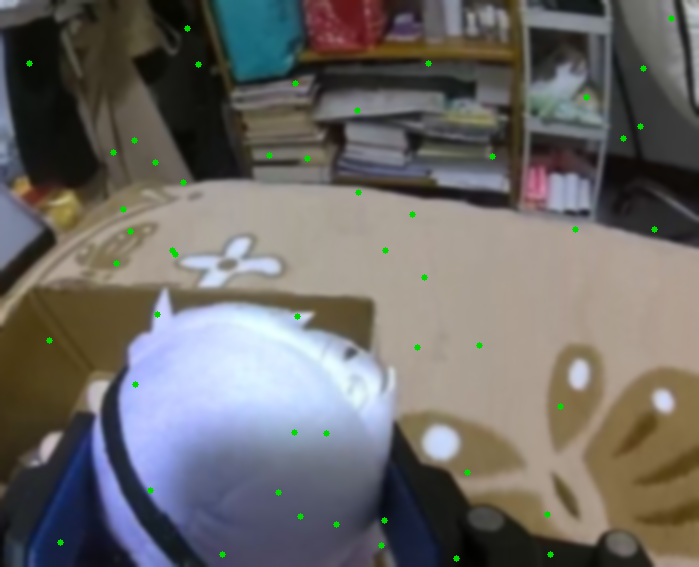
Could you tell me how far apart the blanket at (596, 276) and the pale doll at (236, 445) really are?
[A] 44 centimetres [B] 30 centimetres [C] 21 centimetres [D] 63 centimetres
A
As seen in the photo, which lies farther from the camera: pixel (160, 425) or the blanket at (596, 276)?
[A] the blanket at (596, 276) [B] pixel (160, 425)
A
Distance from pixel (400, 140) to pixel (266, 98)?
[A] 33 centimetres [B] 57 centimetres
A
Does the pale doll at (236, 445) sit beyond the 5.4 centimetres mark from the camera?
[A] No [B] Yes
B
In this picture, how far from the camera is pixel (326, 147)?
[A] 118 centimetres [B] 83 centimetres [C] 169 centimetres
A
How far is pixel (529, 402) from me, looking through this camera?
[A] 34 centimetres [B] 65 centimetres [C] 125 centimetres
A
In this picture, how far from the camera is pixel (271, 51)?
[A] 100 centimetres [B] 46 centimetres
A
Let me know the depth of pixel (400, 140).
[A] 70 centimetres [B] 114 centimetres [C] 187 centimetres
B
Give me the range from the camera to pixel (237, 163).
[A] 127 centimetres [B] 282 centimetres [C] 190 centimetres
A
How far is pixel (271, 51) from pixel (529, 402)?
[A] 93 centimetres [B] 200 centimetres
A
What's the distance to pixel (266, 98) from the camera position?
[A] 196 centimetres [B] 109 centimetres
B
